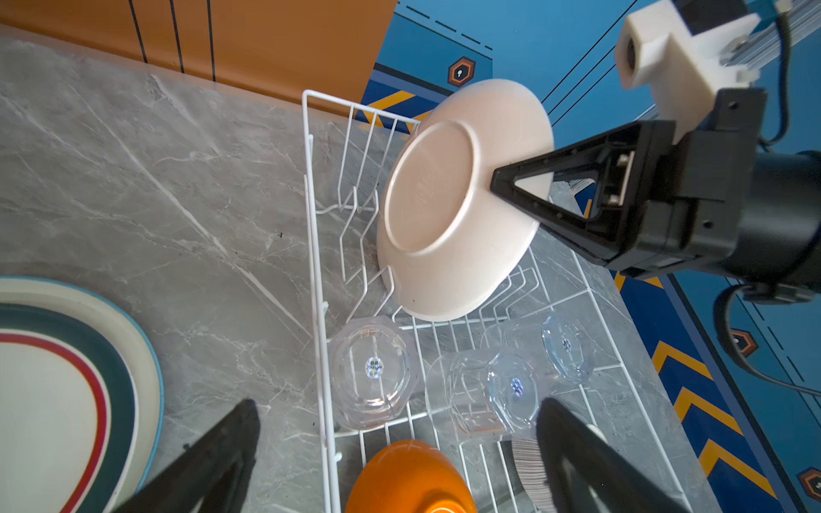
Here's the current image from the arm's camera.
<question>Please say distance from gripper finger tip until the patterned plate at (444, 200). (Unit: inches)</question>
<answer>Approx. 7.0 in</answer>
